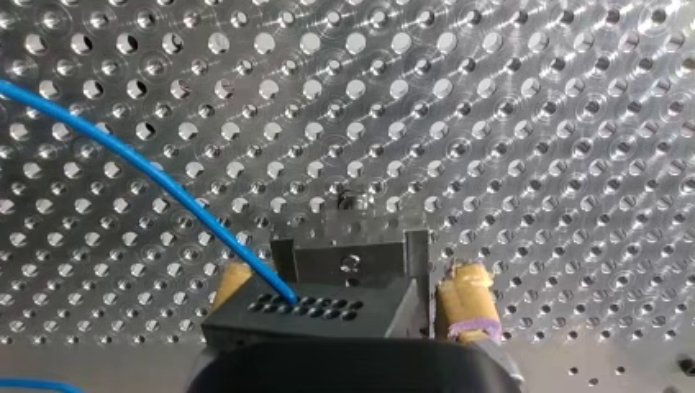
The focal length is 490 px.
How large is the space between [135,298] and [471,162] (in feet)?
0.673

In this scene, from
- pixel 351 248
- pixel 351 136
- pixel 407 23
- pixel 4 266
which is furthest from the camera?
pixel 4 266

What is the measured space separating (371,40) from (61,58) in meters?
0.143

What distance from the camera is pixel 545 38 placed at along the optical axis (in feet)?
0.744

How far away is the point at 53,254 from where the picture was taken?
10.80 inches

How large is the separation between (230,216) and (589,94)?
0.632 feet

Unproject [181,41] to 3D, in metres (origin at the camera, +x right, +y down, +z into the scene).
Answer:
(-0.077, -0.078, 0.228)

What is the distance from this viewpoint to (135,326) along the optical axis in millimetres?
294

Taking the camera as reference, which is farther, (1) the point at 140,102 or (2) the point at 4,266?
(2) the point at 4,266

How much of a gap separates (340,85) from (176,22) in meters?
0.079

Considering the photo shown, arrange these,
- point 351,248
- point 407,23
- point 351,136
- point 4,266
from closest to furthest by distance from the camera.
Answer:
point 351,248, point 407,23, point 351,136, point 4,266

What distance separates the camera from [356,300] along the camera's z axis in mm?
133

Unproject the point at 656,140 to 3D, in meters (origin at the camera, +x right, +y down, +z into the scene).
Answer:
(0.154, -0.035, 0.248)

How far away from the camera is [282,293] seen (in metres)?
0.136

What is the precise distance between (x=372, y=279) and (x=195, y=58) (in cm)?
14.9

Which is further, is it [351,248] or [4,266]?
[4,266]

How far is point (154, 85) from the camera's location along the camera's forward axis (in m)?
0.237

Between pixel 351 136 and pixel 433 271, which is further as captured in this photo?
pixel 433 271

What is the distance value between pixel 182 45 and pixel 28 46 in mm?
70

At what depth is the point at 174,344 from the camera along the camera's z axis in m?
0.298

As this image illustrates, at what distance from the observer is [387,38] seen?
0.227 meters

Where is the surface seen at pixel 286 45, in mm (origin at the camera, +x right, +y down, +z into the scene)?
(-29, -77, 229)

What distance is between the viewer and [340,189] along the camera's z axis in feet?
0.865
